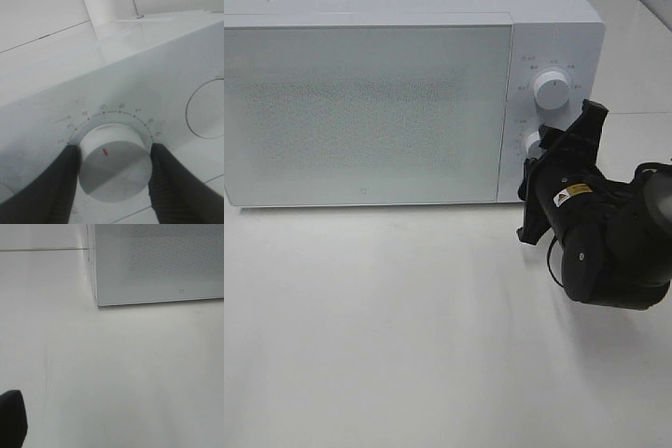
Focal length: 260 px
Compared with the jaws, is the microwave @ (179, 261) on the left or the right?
Pretty sure it's right.
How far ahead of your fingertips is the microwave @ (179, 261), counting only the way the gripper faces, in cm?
Around 40.9 cm forward.
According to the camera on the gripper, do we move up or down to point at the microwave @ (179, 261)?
Up from the camera's view.
